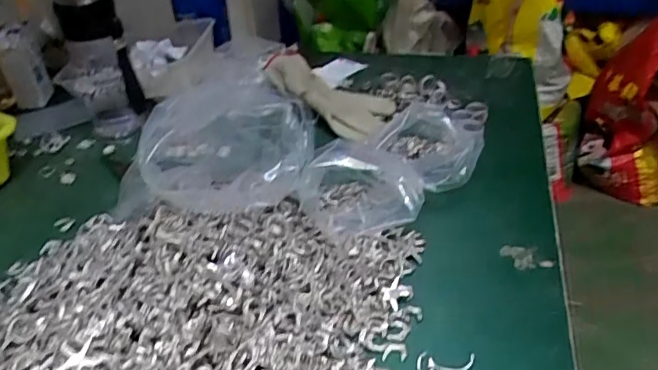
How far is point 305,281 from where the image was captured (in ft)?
1.52

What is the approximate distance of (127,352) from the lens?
0.40m

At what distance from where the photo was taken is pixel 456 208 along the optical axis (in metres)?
0.56

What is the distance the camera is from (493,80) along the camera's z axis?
0.84 meters

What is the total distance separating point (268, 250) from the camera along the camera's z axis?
47.7 cm

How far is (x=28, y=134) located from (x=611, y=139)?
5.063 ft

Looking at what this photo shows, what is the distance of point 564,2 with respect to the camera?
1.54m

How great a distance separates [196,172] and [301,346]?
26.5 centimetres

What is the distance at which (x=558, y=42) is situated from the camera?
1.64 meters

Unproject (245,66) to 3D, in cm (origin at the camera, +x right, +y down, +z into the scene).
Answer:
(-11.7, -16.5, 77.7)

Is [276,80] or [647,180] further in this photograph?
[647,180]

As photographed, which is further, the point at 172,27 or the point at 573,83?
the point at 172,27

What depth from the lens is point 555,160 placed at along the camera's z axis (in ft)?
5.48

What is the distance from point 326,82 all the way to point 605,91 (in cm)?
121.7

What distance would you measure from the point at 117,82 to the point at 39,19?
168mm

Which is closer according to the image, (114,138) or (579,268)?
(114,138)

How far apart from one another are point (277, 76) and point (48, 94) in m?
0.35

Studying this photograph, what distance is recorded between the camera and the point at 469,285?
49.0cm

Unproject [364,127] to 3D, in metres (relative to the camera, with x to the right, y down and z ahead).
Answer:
(0.046, -0.073, 0.709)

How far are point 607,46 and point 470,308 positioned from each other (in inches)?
61.82

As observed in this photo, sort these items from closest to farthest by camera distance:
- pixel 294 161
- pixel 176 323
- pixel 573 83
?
pixel 176 323
pixel 294 161
pixel 573 83

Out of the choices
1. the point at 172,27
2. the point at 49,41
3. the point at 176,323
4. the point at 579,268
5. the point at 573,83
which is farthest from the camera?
the point at 172,27

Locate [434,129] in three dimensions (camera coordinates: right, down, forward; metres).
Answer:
(0.115, -0.060, 0.604)
